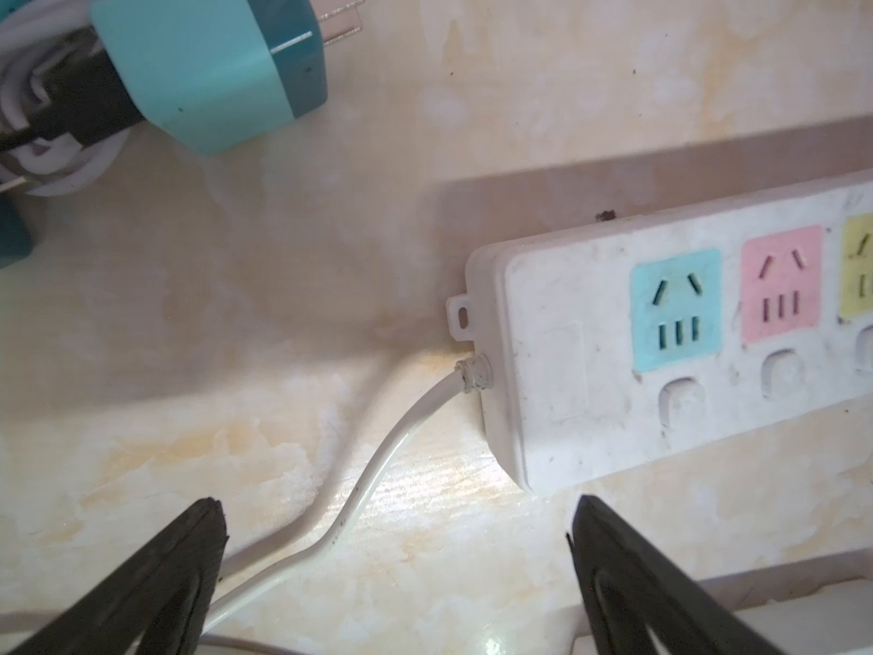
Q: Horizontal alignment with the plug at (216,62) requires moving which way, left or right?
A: Left.
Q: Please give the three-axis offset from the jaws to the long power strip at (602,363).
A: 0.07 m right; 0.02 m up; 0.04 m forward.
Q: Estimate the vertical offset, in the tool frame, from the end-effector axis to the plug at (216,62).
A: 0.10 m up.
